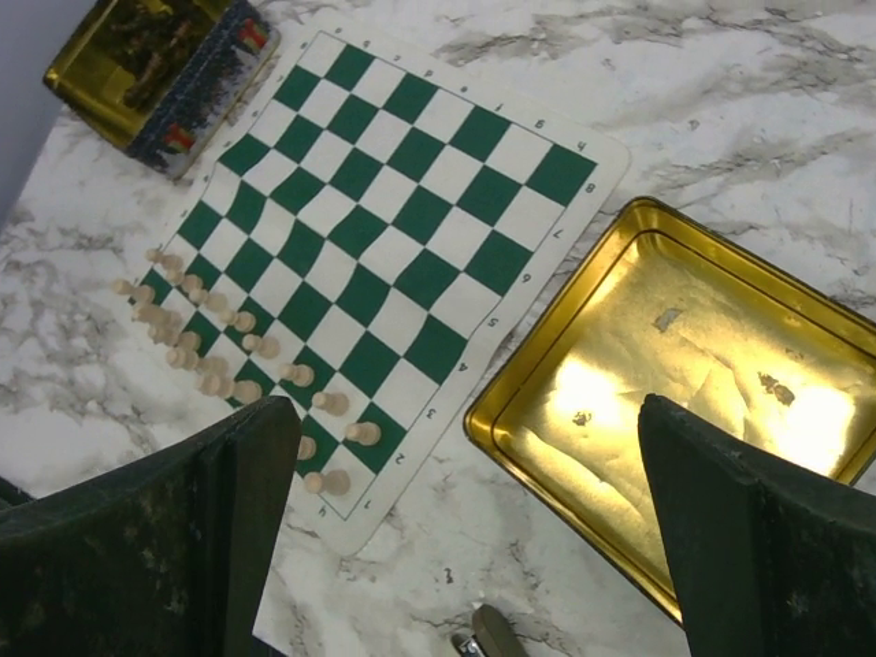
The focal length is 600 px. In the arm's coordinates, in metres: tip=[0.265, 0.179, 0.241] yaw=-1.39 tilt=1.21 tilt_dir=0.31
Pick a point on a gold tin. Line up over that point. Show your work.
Gold tin: pixel (678, 320)
Spot straight below the gripper: (605, 472)
Offset right in the picture ≈ 0.051 m
Offset up in the picture ≈ 0.087 m
Picture right, in the arm's axes = (cos(yaw), sin(yaw)) = (cos(-1.39), sin(-1.39)) = (0.180, -0.984)
Picture up, in the arm's axes = (-sin(yaw), cos(yaw)) = (0.984, 0.180)
Move = offset right × picture right + offset up × picture up = 0.051 × (0.180, -0.984) + 0.087 × (0.984, 0.180) = (0.095, -0.035) m
Goal = tip + move = (0.265, 0.179) + (0.095, -0.035) = (0.360, 0.144) m
Length of the move = √(0.095² + (-0.035)²) = 0.101 m
Already lined up (within 0.02 m)? 0.101 ≥ 0.02, so no
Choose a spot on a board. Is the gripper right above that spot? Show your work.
Board: pixel (388, 212)
Spot straight below the gripper: (605, 472)
Offset right in the picture ≈ -0.147 m
Offset up in the picture ≈ 0.197 m
Picture right, in the arm's axes = (cos(yaw), sin(yaw)) = (cos(-1.39), sin(-1.39)) = (0.180, -0.984)
Picture up, in the arm's axes = (-sin(yaw), cos(yaw)) = (0.984, 0.180)
Move = offset right × picture right + offset up × picture up = -0.147 × (0.180, -0.984) + 0.197 × (0.984, 0.180) = (0.167, 0.180) m
Goal = tip + move = (0.265, 0.179) + (0.167, 0.180) = (0.432, 0.359) m
Length of the move = √(0.167² + 0.180²) = 0.246 m
Lined up (within 0.02 m)? 0.246 ≥ 0.02, so no
